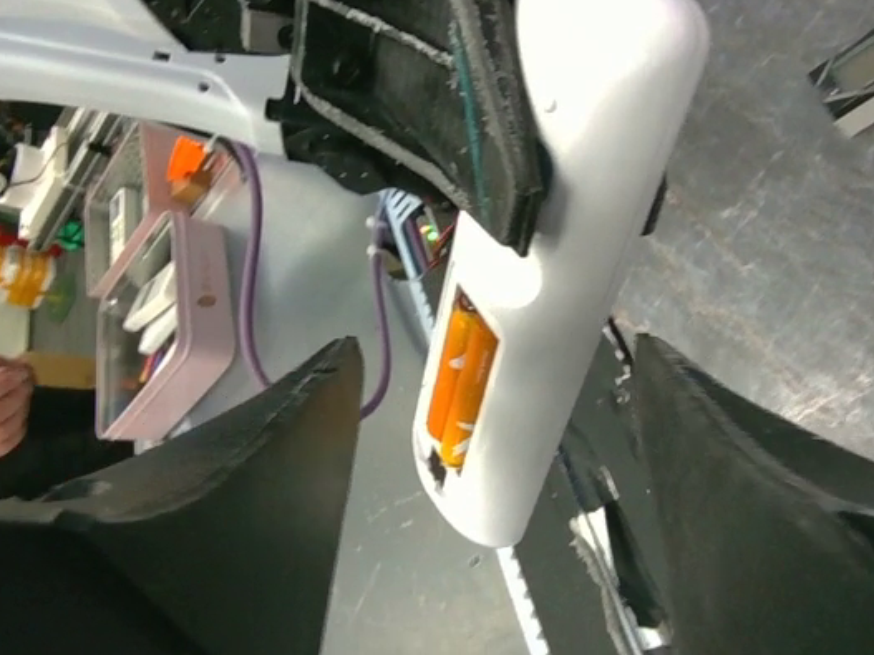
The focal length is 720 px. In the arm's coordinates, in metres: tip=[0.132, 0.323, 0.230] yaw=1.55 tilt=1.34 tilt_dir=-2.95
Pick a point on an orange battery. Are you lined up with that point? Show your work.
Orange battery: at (463, 410)
Going straight down, the gripper lands at: (497, 350)
Offset right in the picture ≈ -0.020 m
Offset up in the picture ≈ -0.008 m
Picture right, in the arm's axes = (cos(yaw), sin(yaw)) = (cos(1.55), sin(1.55)) = (0.021, 1.000)
Picture up, in the arm's axes = (-sin(yaw), cos(yaw)) = (-1.000, 0.021)
Move = offset right × picture right + offset up × picture up = -0.020 × (0.021, 1.000) + (-0.008) × (-1.000, 0.021) = (0.008, -0.020) m
New position = tip + move = (0.132, 0.323) + (0.008, -0.020) = (0.140, 0.303) m
Distance to move = √(0.008² + (-0.020)²) = 0.022 m
Lined up (within 0.02 m)? 0.022 ≥ 0.02, so no
